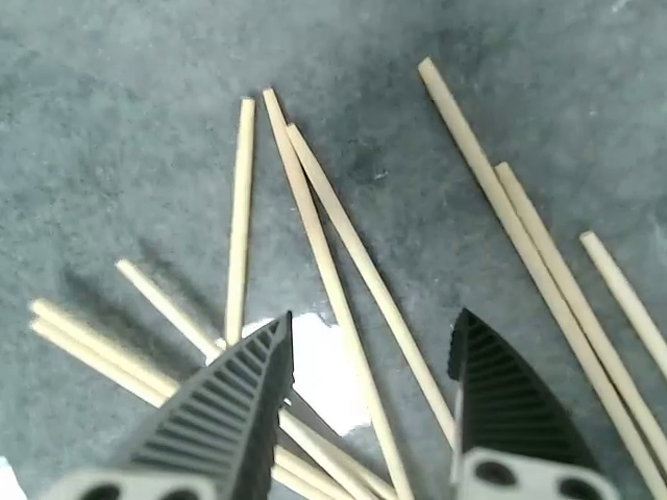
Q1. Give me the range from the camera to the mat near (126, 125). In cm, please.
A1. 16.6 cm.

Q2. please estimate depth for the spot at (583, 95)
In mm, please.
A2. 153 mm.

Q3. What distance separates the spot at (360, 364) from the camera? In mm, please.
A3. 174 mm.

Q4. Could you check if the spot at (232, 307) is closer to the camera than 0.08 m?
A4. No.

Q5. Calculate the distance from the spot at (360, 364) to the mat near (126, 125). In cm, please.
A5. 11.9 cm.

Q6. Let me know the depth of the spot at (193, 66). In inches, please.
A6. 6.3 in.

